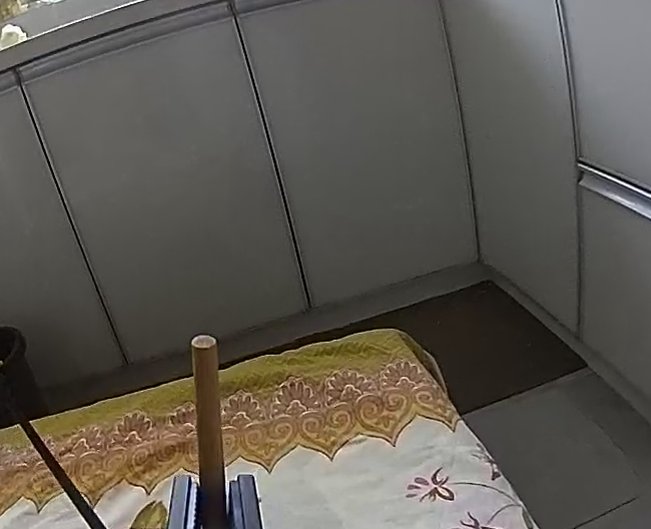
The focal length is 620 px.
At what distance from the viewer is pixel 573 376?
108.3 cm

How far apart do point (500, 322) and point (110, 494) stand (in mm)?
943

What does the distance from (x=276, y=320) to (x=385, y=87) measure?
0.523 m

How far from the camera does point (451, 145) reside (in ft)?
4.076

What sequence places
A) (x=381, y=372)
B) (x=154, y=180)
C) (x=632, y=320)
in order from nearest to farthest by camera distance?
(x=381, y=372)
(x=632, y=320)
(x=154, y=180)

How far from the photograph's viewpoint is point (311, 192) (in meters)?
1.200

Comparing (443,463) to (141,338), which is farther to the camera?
(141,338)

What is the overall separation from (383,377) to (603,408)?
21.87 inches

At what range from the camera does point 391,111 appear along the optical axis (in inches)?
46.54

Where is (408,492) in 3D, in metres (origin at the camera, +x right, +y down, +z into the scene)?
(0.076, 0.193, 0.508)

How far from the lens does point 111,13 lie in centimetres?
97.2

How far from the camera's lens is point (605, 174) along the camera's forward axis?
834mm

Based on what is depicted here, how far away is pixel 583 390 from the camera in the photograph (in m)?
1.038

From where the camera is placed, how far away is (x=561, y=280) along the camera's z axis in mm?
1041

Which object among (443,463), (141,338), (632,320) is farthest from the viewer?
(141,338)

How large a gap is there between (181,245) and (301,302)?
0.280 metres

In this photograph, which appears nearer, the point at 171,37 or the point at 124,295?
the point at 171,37

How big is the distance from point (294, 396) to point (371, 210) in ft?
2.161

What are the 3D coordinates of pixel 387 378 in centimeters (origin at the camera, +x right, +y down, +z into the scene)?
(6.7, 12.0, 65.4)

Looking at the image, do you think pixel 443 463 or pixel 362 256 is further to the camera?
pixel 362 256

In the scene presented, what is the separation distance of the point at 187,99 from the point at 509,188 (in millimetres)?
612

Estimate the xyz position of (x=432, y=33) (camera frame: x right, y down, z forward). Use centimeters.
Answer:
(22.0, -45.2, 114.5)

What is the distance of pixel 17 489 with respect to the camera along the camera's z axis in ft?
1.862
